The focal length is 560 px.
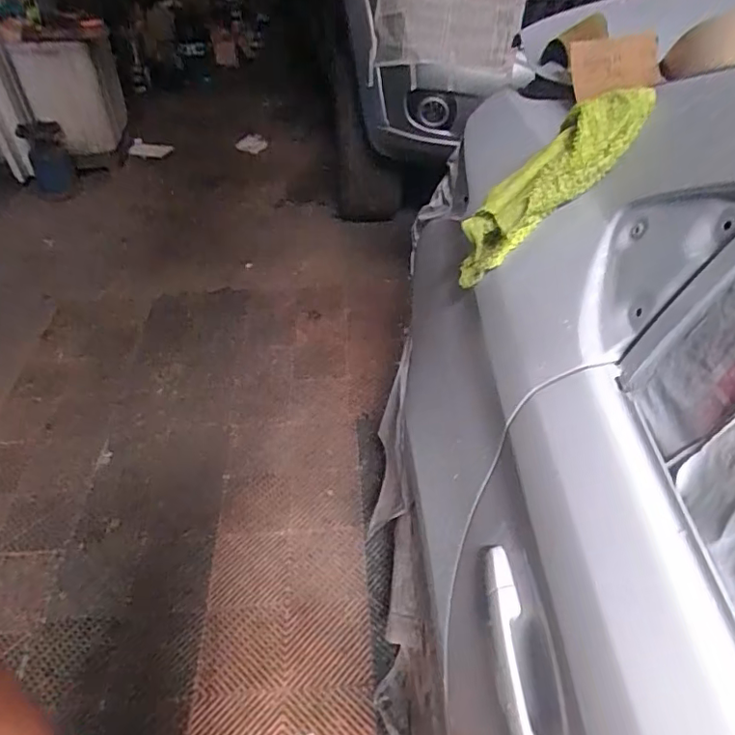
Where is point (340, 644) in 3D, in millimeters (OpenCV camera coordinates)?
(-65, 658, 1323)

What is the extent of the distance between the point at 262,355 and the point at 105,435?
60.3 centimetres

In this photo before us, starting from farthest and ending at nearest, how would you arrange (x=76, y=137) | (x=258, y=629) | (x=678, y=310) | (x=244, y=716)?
(x=76, y=137) > (x=258, y=629) > (x=244, y=716) > (x=678, y=310)

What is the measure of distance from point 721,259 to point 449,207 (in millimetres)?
644

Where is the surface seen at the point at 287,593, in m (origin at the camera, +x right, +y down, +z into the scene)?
(-0.202, 0.573, 1.413)

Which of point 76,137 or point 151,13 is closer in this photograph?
point 151,13

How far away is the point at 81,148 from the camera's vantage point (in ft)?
7.881

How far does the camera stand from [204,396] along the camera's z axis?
1.903 m

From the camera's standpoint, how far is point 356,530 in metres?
1.524

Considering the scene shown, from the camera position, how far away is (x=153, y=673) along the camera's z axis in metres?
1.271

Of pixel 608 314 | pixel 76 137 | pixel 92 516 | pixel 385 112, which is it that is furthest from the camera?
pixel 76 137

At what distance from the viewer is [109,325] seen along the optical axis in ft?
6.595

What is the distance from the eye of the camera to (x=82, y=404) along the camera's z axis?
6.155 feet

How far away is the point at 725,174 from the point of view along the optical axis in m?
0.446

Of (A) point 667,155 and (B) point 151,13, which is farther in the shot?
(B) point 151,13

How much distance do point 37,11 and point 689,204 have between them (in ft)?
6.054

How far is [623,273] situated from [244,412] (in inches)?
60.31

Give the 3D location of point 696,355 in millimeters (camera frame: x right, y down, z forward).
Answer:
(244, -9, 414)

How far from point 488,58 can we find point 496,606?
1650 mm

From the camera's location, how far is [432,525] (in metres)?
0.972

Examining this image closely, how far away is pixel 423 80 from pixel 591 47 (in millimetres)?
860

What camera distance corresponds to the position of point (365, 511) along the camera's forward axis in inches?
61.64

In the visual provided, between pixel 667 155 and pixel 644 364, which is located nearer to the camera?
pixel 644 364
